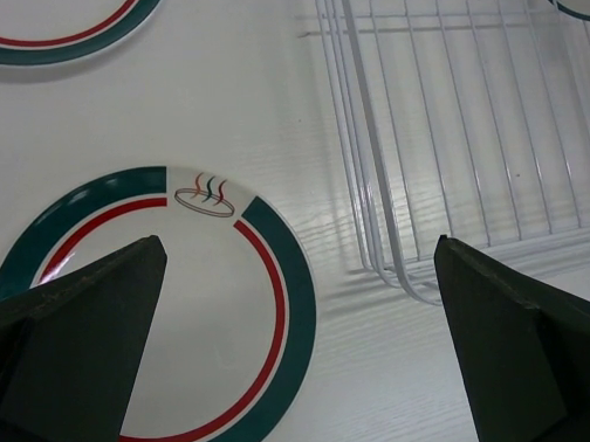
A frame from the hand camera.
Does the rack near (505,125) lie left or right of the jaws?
Right, judging by the image.
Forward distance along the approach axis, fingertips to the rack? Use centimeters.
I'd say 21.7 centimetres.
